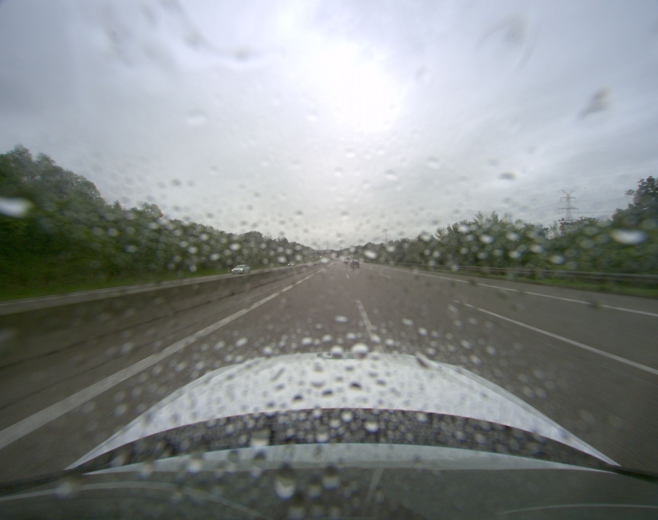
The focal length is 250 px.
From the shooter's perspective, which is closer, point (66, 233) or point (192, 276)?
point (66, 233)

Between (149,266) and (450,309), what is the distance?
40.6m

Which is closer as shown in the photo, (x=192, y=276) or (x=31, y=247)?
(x=31, y=247)

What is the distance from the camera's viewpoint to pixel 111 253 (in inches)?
1182

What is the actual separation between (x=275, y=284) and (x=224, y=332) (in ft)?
35.6

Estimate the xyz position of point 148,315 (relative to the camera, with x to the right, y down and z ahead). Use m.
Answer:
(-4.90, 1.48, 6.50)

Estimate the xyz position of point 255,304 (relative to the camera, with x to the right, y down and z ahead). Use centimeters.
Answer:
(-282, 162, 887)

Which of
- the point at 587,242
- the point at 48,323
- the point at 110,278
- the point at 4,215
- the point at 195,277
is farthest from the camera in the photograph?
the point at 195,277

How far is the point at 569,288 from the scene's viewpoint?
12.0 metres

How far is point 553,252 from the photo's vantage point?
22.9 meters

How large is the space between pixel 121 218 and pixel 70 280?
2692 cm

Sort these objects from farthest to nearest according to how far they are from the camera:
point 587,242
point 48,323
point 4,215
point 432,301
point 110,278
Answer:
point 110,278 > point 4,215 > point 587,242 > point 432,301 > point 48,323

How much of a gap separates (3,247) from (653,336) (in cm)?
3951

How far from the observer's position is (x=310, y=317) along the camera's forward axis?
667cm

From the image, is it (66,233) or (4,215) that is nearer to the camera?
(4,215)

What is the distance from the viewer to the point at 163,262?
39271 millimetres

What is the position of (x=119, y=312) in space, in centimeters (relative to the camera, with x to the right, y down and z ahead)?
(-499, 123, 573)

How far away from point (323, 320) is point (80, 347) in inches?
189

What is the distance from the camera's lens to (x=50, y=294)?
19.5 meters

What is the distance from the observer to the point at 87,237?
29.9m

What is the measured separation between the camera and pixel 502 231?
2505 centimetres

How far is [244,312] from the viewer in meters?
7.53

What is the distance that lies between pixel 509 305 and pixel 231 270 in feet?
193
